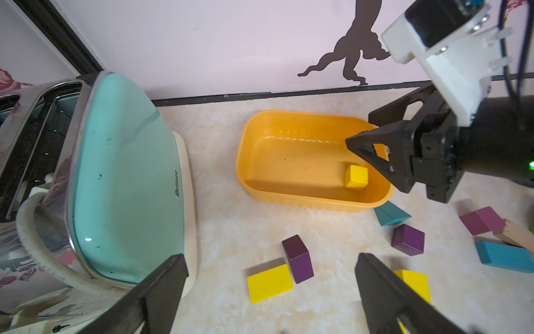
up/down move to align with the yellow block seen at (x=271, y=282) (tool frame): 170 mm down
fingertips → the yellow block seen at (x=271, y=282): 196 mm
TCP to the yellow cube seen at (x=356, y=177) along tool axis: 206 mm
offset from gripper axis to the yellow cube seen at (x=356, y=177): 148 mm to the right / 80 mm down
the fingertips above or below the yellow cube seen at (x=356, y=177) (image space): below
